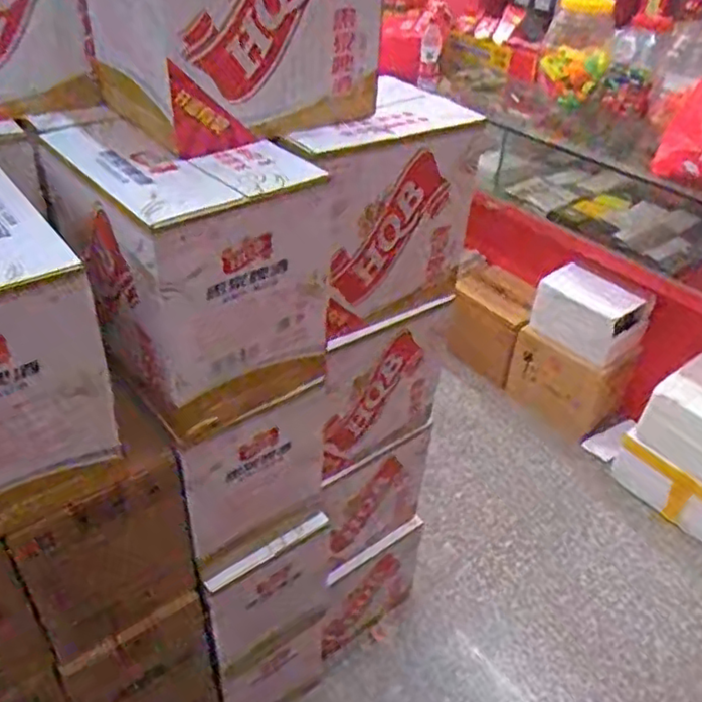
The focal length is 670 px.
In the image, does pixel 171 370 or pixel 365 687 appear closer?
pixel 171 370

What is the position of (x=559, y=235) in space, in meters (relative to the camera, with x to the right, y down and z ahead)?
(0.685, -0.378, 2.185)

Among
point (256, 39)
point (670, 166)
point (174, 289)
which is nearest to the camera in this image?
point (174, 289)

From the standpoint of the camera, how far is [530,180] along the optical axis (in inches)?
86.89

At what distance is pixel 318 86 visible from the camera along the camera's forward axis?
0.90m

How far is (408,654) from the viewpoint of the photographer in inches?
60.86

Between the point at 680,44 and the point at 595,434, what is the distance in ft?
3.95

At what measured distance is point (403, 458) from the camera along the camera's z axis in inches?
51.09

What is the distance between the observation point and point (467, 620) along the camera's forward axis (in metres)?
1.64

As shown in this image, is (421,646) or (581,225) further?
(581,225)

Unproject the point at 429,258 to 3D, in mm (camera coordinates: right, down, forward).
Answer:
(126, -147, 1064)

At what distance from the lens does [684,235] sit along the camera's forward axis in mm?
1969

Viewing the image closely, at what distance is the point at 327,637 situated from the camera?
1.40 m

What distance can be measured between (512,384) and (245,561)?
1364mm

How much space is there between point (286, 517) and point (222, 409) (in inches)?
12.18

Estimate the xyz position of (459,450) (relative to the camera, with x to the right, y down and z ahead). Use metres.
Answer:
(0.344, 0.315, 2.117)

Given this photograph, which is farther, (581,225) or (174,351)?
(581,225)

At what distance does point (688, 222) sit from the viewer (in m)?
1.97

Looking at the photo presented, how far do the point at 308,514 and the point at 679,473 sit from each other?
126.8cm

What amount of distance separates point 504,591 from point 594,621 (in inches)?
8.98

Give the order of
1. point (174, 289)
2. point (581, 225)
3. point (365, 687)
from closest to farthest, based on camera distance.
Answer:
point (174, 289) → point (365, 687) → point (581, 225)

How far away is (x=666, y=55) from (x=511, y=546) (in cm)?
155.5

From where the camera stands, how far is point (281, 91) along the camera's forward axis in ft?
2.83
